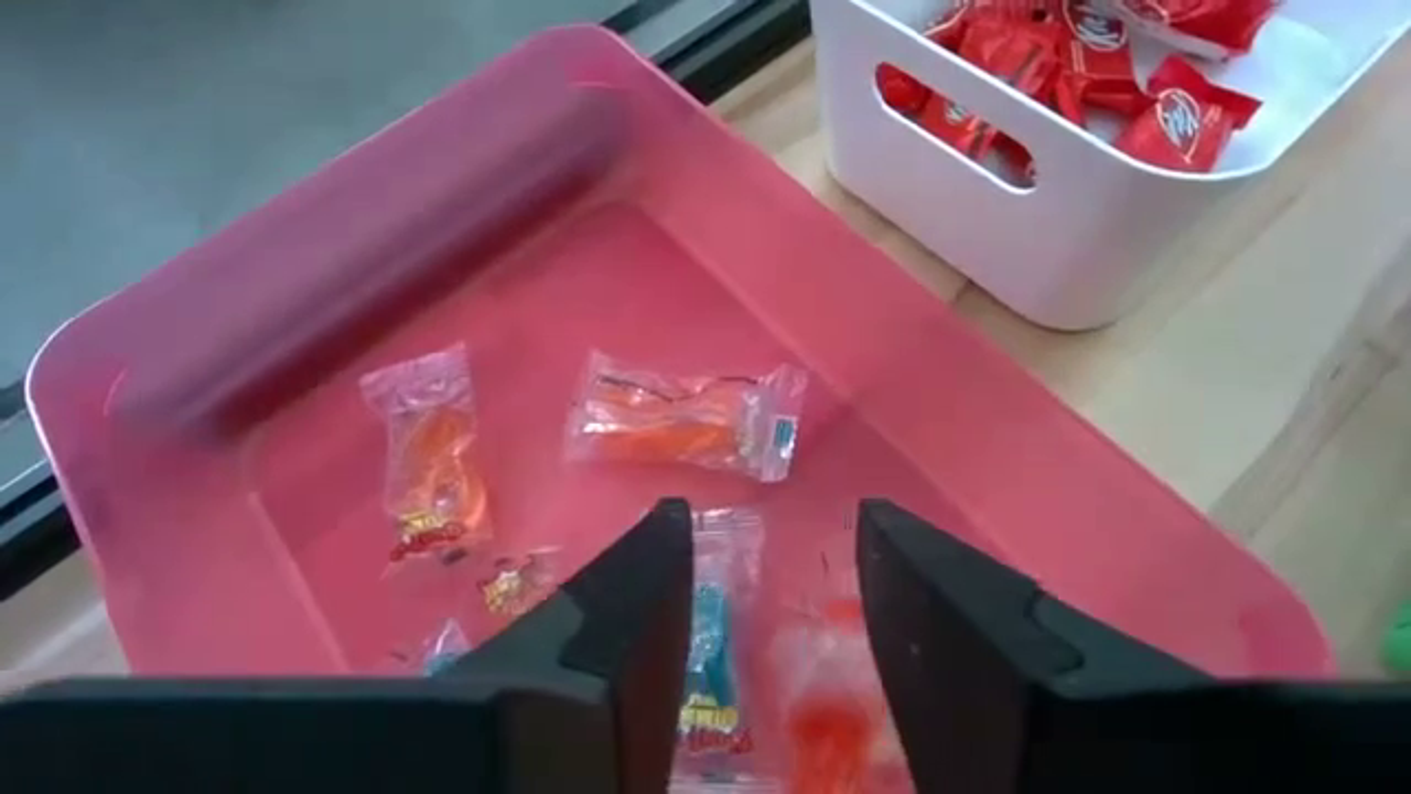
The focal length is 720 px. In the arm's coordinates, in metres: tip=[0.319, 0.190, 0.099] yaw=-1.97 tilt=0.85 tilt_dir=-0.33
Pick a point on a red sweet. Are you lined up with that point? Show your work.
Red sweet: pixel (1178, 135)
Going straight down, the gripper lands at: (779, 643)
Offset right in the image ≈ 0.130 m
Offset up in the image ≈ 0.140 m
Image right, in the arm's axes = (cos(yaw), sin(yaw)) = (cos(-1.97), sin(-1.97)) = (-0.389, -0.921)
Image up, in the arm's axes = (-sin(yaw), cos(yaw)) = (0.921, -0.389)
Move = offset right × image right + offset up × image up = 0.130 × (-0.389, -0.921) + 0.140 × (0.921, -0.389) = (0.078, -0.174) m
New position = tip + move = (0.319, 0.190) + (0.078, -0.174) = (0.397, 0.016) m
Distance to move = √(0.078² + (-0.174)²) = 0.191 m
Lined up (within 0.02 m)? 0.191 ≥ 0.02, so no
